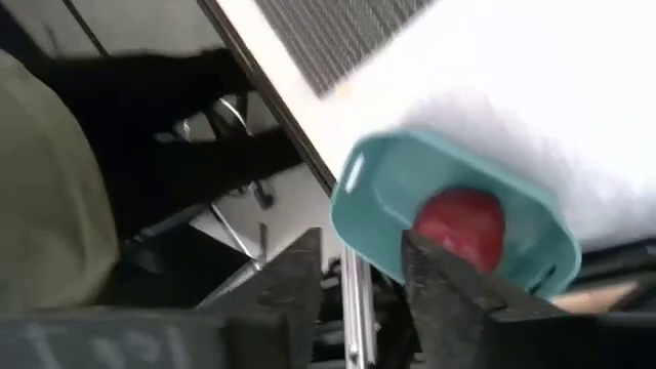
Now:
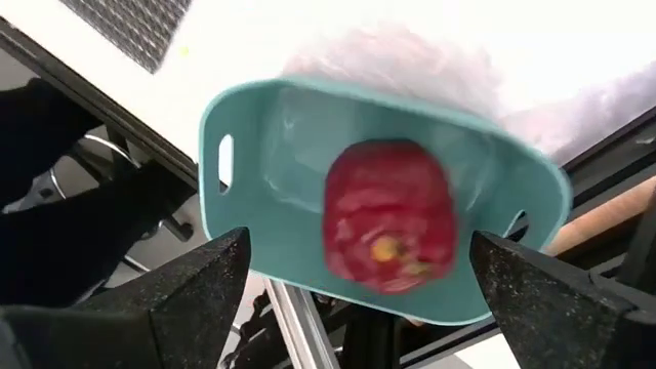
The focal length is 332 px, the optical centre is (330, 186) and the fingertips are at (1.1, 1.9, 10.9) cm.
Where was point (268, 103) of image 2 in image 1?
[392, 141]
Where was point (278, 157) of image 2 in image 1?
[386, 176]
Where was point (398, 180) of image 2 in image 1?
[470, 222]
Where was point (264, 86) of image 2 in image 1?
[399, 136]
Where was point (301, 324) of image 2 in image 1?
[358, 287]
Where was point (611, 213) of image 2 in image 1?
[622, 297]
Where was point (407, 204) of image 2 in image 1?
[470, 239]
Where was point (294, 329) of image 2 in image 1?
[352, 288]
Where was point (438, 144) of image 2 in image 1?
[511, 204]
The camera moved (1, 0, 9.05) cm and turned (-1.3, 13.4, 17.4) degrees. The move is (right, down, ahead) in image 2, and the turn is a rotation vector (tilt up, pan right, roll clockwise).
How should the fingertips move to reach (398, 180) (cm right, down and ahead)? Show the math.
Same point in image 1: (470, 222)
Lens distortion: small, but there's too little parallax to triangulate reliably
Estimated depth ≈ 16.0 cm
Right of the camera = (x − centre x) × depth ÷ focal length = (398 − 330) × 16.0 ÷ 332 = 3.3 cm
Down from the camera = (y − centre y) × depth ÷ focal length = (180 − 186) × 16.0 ÷ 332 = -0.3 cm
Offset = (right, down, depth) − fingertips = (3.3, -0.3, 16.0) − (1.1, 1.9, 10.9) = (2.2, -2.2, 5.1) cm
Between the fingers? no
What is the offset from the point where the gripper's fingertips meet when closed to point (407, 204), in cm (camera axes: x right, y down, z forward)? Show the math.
Same point in image 1: (470, 239)
Lens distortion: small, but there's too little parallax to triangulate reliably
Estimated depth ≈ 15.6 cm
Right of the camera = (x − centre x) × depth ÷ focal length = (407 − 330) × 15.6 ÷ 332 = 3.6 cm
Down from the camera = (y − centre y) × depth ÷ focal length = (204 − 186) × 15.6 ÷ 332 = 0.8 cm
Offset = (right, down, depth) − fingertips = (3.6, 0.8, 15.6) − (1.1, 1.9, 10.9) = (2.5, -1.1, 4.7) cm
Between the fingers? no
